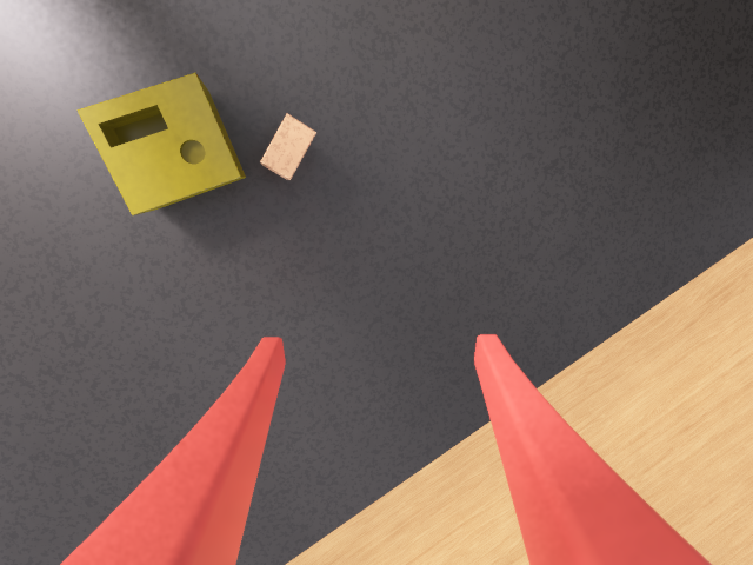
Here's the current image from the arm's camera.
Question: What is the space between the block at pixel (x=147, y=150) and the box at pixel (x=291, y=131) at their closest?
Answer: 0.6 inches

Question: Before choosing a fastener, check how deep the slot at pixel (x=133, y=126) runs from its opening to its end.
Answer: 1.1 inches

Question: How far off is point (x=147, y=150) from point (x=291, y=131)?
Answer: 3.7 inches

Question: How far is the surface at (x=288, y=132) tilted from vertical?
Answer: 90 degrees

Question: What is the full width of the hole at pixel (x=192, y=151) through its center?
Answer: 0.6 inches

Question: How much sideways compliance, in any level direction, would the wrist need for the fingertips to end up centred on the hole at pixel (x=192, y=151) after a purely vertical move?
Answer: 4.5 inches

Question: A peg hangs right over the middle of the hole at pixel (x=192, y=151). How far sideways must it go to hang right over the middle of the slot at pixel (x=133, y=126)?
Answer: 1.4 inches

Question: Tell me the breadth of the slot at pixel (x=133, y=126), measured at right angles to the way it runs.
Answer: 0.6 inches

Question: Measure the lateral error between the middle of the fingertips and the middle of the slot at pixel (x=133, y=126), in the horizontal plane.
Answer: 5.9 inches

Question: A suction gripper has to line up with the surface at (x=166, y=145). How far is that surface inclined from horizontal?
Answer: 0 degrees

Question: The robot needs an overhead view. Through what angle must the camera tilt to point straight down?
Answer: 19 degrees

